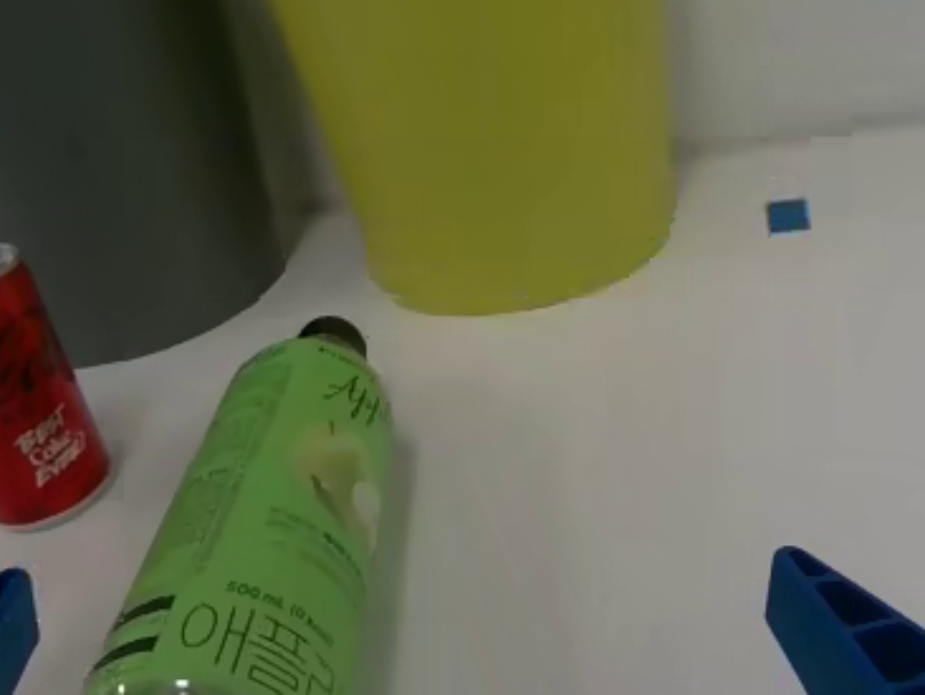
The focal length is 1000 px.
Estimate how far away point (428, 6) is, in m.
0.397
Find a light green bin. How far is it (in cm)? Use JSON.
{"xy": [468, 18], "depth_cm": 39.8}
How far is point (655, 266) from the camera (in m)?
0.477
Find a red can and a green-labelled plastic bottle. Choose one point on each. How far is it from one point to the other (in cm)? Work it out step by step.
Red can: at (6, 395), depth ≈ 37.2 cm
Green-labelled plastic bottle: at (264, 607), depth ≈ 23.4 cm
Gap across the image ≈ 12.2 cm
Depth gap = 37.2 - 23.4 = 13.8 cm
Distance = sqrt(gap across the image^2 + depth gap^2) = sqrt(12.2^2 + 13.8^2) = 18.4 cm
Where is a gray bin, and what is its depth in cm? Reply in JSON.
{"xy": [66, 109], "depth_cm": 46.4}
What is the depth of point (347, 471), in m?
0.295
